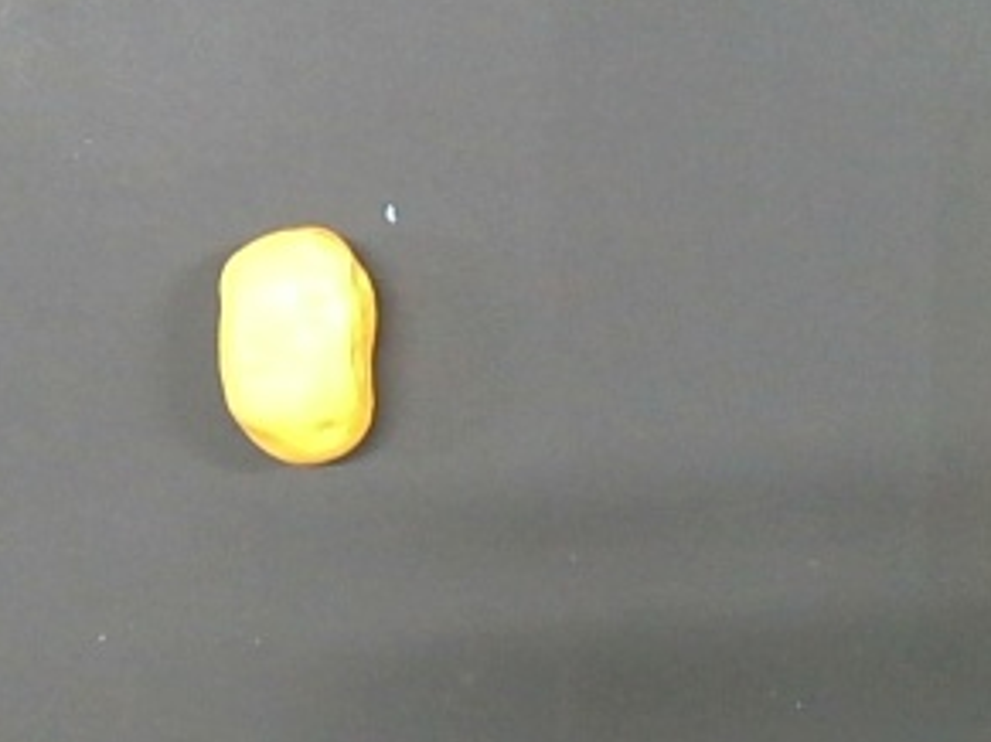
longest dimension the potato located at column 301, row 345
3.7 inches
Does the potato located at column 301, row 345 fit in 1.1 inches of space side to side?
nope
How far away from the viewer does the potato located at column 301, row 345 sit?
19.7 inches
